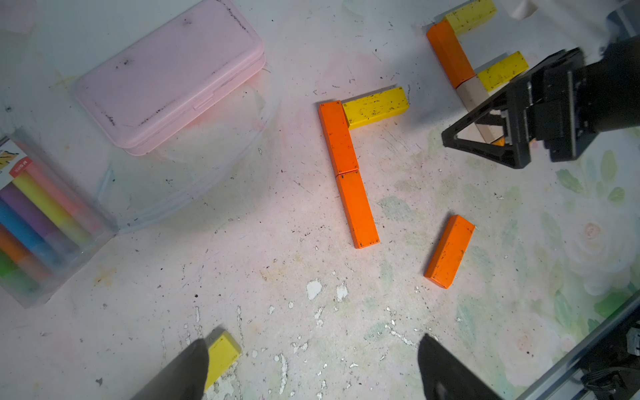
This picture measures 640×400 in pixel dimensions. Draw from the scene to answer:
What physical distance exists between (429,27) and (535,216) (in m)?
0.305

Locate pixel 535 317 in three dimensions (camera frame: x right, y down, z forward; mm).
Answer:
(309, 134, 310)

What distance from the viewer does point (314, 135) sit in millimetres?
291

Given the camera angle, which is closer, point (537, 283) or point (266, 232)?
point (266, 232)

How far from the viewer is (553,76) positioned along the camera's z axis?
0.173 metres

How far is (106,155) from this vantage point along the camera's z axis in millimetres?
254

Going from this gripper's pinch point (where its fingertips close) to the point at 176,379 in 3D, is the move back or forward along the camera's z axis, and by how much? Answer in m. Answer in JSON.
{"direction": "back", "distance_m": 0.024}

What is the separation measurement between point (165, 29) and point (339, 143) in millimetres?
225

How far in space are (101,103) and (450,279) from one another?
433mm

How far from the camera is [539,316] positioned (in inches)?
12.25

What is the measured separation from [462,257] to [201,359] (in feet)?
1.083

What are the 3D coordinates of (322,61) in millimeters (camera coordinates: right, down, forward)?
(13, -193, 304)

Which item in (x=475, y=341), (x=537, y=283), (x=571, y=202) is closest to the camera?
(x=475, y=341)

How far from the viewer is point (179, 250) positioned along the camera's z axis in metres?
0.254

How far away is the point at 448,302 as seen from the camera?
0.294 metres

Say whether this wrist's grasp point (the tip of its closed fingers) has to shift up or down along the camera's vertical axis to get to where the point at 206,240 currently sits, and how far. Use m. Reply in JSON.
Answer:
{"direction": "up", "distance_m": 0.022}

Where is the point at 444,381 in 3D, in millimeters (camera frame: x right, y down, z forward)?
(43, 51, 73)

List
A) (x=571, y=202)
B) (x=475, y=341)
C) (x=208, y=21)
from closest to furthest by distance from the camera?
(x=208, y=21), (x=475, y=341), (x=571, y=202)

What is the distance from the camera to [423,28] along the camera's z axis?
0.334m

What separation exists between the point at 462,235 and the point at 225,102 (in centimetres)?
34.2

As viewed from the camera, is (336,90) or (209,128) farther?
(336,90)

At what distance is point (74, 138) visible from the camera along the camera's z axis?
25.1 cm

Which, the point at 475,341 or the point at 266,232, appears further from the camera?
the point at 475,341

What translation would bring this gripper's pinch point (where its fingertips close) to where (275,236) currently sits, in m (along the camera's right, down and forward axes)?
(-0.045, -0.024, 0.175)

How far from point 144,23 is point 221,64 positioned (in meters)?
0.125

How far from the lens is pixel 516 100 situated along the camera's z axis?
0.187 m

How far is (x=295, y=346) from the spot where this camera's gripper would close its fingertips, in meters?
0.190
